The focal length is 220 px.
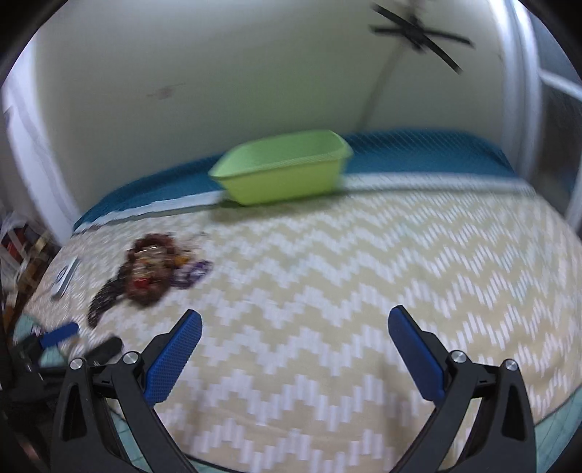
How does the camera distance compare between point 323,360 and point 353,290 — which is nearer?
point 323,360

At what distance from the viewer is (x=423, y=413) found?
0.083m

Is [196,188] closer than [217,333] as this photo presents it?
No

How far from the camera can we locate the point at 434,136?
33.8cm

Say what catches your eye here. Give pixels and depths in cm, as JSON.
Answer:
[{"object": "smooth green rectangular plastic tub", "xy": [287, 178], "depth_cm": 24.5}]

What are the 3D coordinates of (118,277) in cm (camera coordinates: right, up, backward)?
(-21.5, -3.9, -21.1)

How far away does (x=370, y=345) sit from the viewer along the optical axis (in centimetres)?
12.6

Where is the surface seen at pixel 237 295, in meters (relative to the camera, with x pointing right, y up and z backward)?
(-0.046, -0.042, -0.177)

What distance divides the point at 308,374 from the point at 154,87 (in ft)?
1.808

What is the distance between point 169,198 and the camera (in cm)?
37.4

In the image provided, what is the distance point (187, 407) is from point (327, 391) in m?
0.095

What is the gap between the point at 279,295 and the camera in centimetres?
17.1

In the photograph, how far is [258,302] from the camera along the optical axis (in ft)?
0.554

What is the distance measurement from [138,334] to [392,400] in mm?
210

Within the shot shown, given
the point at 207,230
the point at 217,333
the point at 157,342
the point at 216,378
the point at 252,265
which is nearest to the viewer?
the point at 157,342

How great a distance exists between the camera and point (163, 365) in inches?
2.58

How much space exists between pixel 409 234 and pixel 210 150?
41.4cm

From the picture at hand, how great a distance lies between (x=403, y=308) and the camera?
9.6cm
